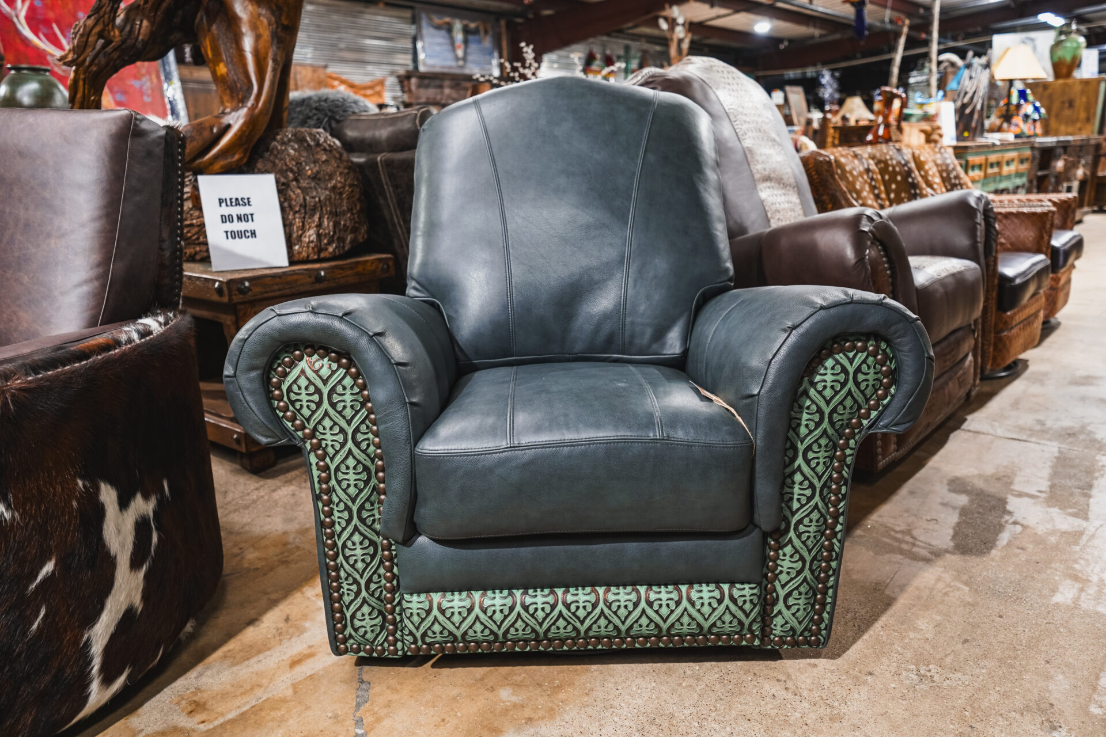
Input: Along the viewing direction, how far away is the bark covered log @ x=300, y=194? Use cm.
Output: Maybe 235 cm.
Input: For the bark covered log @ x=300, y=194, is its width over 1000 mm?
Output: Nope
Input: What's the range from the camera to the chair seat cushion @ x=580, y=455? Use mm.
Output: Its depth is about 1362 mm.
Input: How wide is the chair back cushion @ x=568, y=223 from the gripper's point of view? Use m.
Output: That'd be about 0.63 m.
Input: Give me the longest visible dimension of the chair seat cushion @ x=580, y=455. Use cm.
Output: My estimate is 53 cm.
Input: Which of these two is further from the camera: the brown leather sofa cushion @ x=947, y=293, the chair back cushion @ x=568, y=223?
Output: The brown leather sofa cushion is farther.
